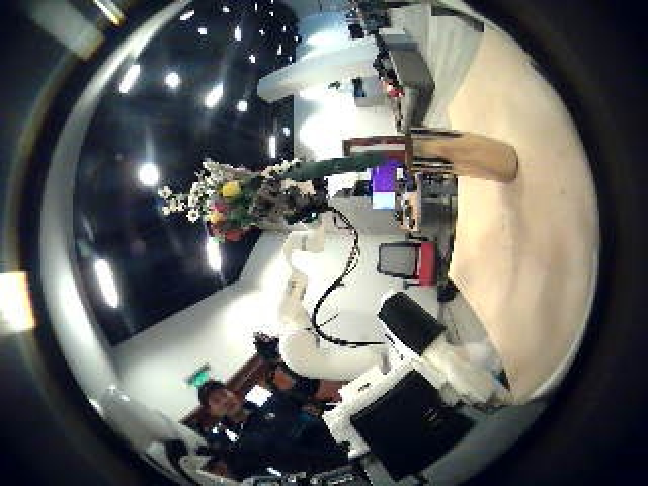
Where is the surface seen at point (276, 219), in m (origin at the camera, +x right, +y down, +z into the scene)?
(-0.090, -0.041, 0.317)

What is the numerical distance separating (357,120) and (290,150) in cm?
213.4

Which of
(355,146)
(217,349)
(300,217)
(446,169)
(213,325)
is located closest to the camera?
(446,169)

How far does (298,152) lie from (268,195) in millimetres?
4645

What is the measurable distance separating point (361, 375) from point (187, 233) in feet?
9.300

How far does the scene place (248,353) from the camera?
127.7cm

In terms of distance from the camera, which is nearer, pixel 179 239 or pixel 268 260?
pixel 179 239

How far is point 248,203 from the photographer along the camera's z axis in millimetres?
370

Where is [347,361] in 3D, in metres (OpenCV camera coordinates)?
(0.076, 0.326, 0.336)

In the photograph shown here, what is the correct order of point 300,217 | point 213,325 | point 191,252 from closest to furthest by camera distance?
1. point 300,217
2. point 213,325
3. point 191,252

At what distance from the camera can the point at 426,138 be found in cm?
22.7

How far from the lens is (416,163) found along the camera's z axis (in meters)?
0.267

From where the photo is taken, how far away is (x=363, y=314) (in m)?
1.703

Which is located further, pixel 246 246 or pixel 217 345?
pixel 246 246

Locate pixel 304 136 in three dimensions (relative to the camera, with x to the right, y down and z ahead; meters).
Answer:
(-0.417, -3.032, 4.014)

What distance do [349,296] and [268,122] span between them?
4682mm

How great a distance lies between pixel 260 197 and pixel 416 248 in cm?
196.0

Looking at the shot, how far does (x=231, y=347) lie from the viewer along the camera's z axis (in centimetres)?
131.6

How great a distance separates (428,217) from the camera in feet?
6.856

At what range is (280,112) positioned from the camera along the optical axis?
3826mm

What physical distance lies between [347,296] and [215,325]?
1.790 metres

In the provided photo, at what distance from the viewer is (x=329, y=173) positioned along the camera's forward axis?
0.322 m

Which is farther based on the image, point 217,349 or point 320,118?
point 320,118
